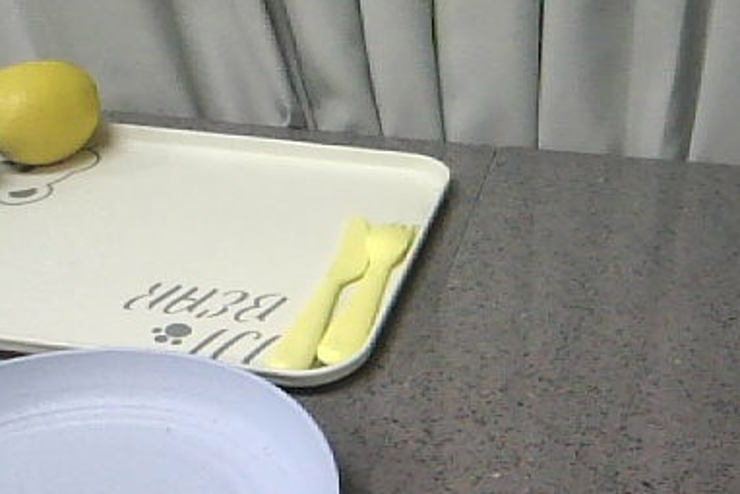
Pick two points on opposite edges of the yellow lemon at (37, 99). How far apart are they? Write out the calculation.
Real span ≈ 6.5 cm
Opposite edges: (37, 62), (37, 163)
Apparent span = 163 − 62 = 101 px
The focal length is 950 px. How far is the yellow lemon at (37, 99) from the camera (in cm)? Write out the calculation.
Distance from the camera = focal length × real span ÷ apparent span = 950 × 6.5 ÷ 101 = 61.1 cm
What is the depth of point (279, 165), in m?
0.67
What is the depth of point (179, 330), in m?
0.51
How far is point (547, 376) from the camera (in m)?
0.49
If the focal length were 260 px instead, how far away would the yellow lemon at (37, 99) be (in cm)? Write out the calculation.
Distance from the camera = focal length × real span ÷ apparent span = 260 × 6.5 ÷ 101 = 16.7 cm
